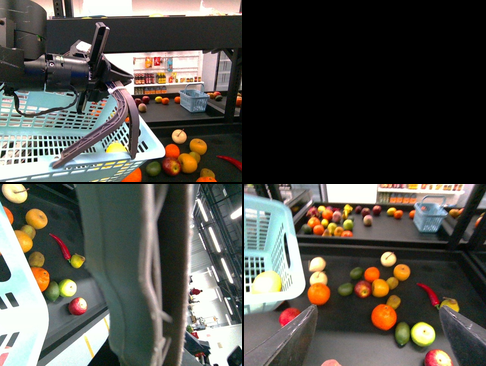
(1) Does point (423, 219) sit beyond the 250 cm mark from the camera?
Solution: No
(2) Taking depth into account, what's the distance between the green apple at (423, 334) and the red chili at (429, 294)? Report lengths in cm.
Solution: 25.2 cm
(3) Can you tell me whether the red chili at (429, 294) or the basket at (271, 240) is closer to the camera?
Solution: The basket
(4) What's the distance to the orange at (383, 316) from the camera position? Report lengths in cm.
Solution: 54.6 cm
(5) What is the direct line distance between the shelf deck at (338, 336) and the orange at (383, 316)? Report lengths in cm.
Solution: 18.5 cm
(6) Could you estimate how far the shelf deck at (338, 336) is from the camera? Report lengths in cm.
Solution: 56.4 cm
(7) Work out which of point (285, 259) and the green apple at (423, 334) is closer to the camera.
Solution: Point (285, 259)
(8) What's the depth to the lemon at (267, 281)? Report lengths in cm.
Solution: 37.3 cm
